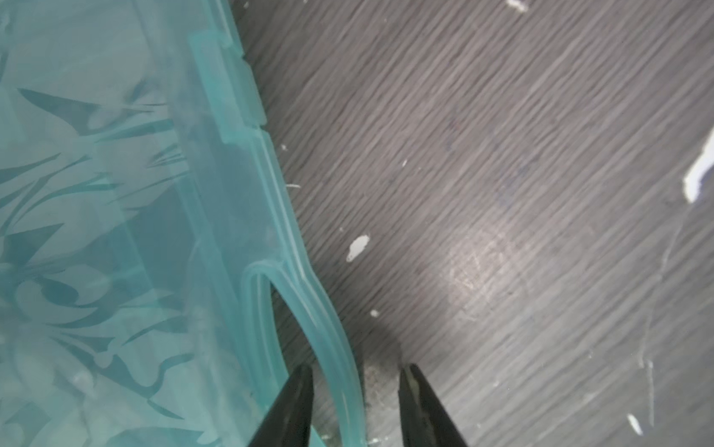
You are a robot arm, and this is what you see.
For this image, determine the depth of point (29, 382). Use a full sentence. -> Looking through the camera, point (29, 382) is about 3.9 inches away.
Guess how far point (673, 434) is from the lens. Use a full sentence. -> The depth of point (673, 434) is 4.1 inches.
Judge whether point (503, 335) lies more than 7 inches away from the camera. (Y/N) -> N
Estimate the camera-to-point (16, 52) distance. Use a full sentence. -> The distance from the camera to point (16, 52) is 3.2 inches.
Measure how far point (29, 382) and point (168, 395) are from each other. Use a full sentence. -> Between point (29, 382) and point (168, 395), the distance is 2.0 inches.
